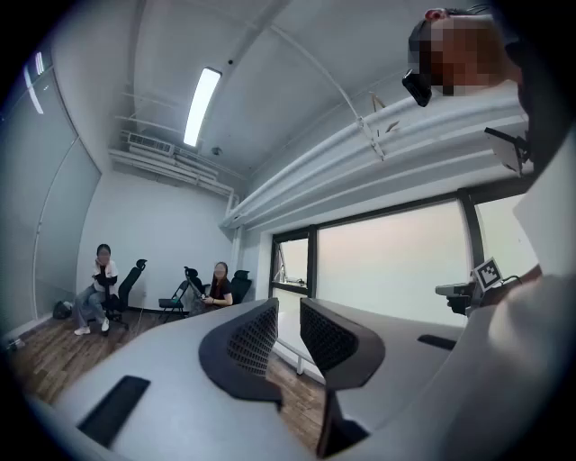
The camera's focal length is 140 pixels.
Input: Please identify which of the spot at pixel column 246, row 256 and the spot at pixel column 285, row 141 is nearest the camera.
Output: spot at pixel column 285, row 141
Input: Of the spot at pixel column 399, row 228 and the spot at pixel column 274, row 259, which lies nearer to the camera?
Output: spot at pixel column 399, row 228
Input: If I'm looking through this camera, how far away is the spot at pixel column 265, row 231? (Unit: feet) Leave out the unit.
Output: 7.7
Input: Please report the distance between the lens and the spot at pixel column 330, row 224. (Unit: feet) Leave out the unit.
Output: 5.5
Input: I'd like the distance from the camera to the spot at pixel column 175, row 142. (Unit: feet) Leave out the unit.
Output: 6.4
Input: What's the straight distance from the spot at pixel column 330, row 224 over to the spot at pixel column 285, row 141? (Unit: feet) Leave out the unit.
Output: 5.4
